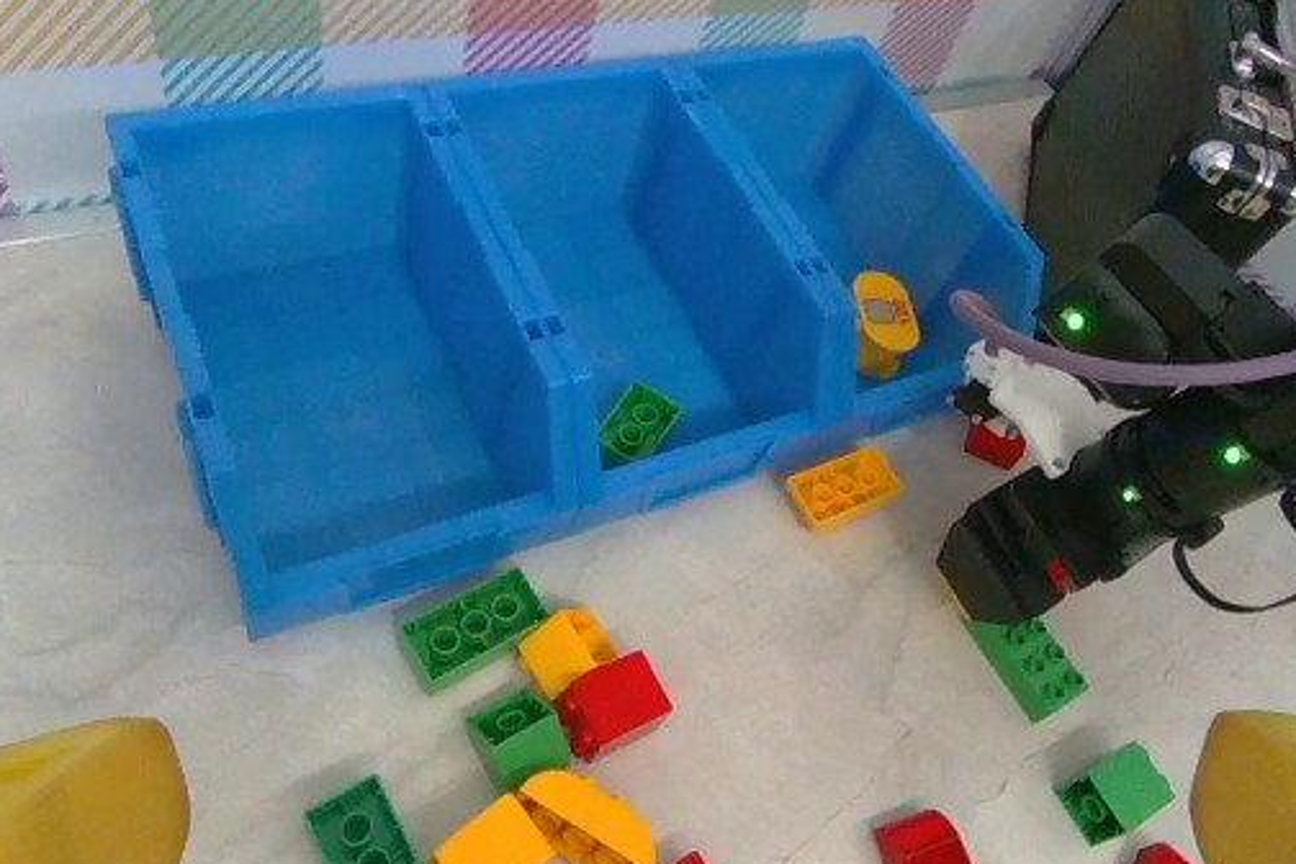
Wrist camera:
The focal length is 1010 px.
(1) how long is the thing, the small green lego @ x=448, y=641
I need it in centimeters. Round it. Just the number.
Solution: 7
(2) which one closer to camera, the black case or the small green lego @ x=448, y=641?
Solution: small green lego
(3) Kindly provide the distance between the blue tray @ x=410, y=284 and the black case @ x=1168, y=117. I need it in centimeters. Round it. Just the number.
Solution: 45
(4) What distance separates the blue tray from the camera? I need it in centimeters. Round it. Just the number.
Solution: 59
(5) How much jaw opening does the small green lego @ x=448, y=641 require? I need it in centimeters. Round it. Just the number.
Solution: 3
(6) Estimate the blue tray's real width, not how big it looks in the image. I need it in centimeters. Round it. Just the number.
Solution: 25
